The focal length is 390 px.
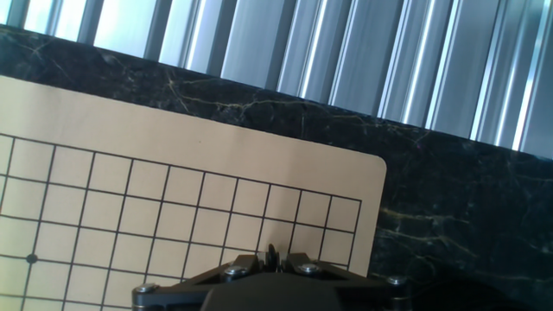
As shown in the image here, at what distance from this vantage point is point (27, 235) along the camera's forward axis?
0.780 feet

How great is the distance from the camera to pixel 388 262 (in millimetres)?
287

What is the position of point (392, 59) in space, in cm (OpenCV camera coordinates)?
(8.3, -6.8, 28.5)

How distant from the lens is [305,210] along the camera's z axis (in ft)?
0.895

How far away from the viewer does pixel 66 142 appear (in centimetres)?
24.0

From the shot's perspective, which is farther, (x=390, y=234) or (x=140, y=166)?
(x=390, y=234)

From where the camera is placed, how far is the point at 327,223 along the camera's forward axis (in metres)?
0.276

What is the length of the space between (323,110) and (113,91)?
0.138m

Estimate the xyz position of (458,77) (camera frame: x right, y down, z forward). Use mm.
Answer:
(135, -56, 296)

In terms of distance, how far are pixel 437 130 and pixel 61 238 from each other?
0.267m

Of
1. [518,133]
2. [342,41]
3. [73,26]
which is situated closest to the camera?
[73,26]

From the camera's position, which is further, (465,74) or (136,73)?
(465,74)

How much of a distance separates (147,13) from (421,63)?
19.4 centimetres

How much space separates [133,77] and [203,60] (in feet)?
0.149

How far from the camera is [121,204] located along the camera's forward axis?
0.813 feet

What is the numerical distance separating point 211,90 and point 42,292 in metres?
0.163

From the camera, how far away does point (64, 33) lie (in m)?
0.240

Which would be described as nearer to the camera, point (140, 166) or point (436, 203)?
point (140, 166)

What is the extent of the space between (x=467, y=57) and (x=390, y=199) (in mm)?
123

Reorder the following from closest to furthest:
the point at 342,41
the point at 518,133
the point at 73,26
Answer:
the point at 73,26
the point at 342,41
the point at 518,133

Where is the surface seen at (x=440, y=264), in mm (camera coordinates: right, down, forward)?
(121, 85, 295)

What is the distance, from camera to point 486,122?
30.1 cm

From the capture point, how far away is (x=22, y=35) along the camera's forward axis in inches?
9.24
